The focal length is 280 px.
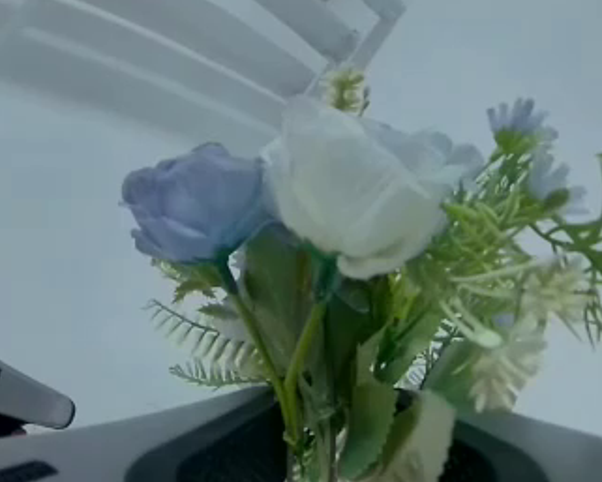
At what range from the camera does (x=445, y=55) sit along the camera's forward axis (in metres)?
0.586

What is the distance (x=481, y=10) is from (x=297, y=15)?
545 millimetres

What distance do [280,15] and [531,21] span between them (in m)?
0.714

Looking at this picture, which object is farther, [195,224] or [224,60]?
[224,60]

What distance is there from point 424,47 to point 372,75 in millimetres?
179

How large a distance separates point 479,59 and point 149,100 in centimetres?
84.1

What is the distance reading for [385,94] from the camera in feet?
2.363

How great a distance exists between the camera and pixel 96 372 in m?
0.470

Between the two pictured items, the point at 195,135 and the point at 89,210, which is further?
the point at 195,135

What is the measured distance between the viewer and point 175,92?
769mm

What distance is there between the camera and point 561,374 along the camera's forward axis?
300 millimetres

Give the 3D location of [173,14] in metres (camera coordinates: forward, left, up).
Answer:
(0.761, 0.431, 0.725)

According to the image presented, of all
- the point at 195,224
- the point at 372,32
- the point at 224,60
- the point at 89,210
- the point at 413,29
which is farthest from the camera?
the point at 224,60

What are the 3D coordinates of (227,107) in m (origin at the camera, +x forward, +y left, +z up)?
(0.882, 0.244, 0.430)

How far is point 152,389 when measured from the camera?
52.5cm

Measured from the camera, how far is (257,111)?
963 millimetres

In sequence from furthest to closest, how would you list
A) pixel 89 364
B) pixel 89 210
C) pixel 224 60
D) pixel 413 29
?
pixel 224 60, pixel 413 29, pixel 89 210, pixel 89 364

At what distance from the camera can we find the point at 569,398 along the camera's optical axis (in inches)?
11.02

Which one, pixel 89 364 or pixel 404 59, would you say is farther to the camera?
pixel 404 59

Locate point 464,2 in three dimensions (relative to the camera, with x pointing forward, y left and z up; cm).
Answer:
(56.4, -41.6, 66.1)

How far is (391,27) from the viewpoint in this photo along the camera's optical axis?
0.760m

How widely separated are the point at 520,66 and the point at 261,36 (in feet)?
2.673

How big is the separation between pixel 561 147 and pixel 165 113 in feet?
3.030
